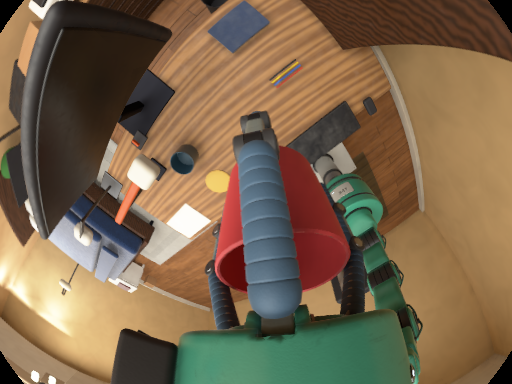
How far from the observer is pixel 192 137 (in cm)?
87.3

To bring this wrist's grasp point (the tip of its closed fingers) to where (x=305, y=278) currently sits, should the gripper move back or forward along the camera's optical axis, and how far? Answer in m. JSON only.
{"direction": "back", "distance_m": 0.036}

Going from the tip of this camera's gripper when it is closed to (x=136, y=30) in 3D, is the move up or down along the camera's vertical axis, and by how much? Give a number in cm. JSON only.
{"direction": "up", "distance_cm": 37.2}

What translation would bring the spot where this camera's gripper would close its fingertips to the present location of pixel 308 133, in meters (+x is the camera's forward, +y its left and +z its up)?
(0.676, -0.249, 0.280)

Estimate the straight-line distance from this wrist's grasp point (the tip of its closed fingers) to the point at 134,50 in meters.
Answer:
0.51

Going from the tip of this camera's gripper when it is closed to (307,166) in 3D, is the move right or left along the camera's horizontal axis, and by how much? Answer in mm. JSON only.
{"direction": "right", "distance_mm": 29}

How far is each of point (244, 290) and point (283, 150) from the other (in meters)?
0.12

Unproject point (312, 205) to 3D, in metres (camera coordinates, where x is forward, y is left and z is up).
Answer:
(0.099, -0.032, -0.008)

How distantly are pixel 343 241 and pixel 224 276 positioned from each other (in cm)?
8.3

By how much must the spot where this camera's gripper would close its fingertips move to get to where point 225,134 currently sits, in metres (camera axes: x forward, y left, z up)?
(0.697, 0.167, 0.276)

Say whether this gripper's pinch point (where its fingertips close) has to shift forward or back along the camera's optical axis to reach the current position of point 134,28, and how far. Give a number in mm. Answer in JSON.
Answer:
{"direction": "forward", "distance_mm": 52}

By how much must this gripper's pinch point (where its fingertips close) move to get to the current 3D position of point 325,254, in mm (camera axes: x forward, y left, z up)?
(-39, -43, -65)

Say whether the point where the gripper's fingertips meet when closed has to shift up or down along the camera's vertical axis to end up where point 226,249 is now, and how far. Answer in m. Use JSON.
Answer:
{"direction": "down", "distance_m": 0.044}

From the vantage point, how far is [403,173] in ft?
6.24

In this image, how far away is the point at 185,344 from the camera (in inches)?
1.61

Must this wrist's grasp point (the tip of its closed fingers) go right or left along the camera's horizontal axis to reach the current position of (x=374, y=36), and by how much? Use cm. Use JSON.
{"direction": "right", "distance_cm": 37.5}

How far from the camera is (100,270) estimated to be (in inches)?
76.84

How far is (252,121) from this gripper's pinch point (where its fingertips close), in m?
0.08

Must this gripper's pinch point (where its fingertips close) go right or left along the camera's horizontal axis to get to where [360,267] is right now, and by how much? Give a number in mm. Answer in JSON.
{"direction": "right", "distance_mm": 59}

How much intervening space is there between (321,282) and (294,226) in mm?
77
